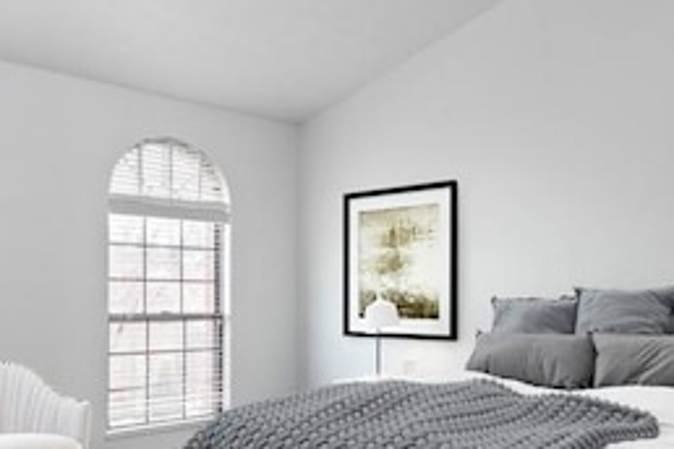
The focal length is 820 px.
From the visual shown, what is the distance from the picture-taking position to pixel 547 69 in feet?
15.6

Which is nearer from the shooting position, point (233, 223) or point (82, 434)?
point (82, 434)

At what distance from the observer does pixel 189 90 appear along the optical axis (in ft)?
18.3

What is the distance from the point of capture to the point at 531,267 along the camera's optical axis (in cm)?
472

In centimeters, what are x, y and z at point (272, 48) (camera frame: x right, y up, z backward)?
(-35, 105, -519)

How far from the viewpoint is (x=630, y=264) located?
4.25m

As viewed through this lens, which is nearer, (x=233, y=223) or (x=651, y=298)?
(x=651, y=298)

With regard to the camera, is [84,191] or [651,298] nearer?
[651,298]

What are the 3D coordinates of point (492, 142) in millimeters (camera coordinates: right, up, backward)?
(977, 499, -5018)

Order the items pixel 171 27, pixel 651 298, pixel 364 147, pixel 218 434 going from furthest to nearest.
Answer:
1. pixel 364 147
2. pixel 171 27
3. pixel 651 298
4. pixel 218 434

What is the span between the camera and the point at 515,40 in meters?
4.93

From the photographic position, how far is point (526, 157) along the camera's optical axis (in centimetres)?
482

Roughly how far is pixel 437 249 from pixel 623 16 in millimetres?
1790

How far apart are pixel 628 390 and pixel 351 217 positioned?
9.42ft

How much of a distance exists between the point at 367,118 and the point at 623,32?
1967 millimetres

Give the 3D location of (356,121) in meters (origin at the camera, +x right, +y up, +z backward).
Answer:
(0.17, 0.71, -5.89)

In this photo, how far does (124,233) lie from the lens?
5.47 meters

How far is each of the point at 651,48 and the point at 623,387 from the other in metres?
1.91

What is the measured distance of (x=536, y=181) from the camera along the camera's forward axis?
4752 mm

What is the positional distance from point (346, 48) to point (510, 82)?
1078 millimetres

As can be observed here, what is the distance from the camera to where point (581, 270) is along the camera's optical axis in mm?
4459

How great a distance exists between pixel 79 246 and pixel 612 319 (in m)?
3.17

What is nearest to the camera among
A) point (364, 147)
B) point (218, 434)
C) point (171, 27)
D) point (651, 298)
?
point (218, 434)
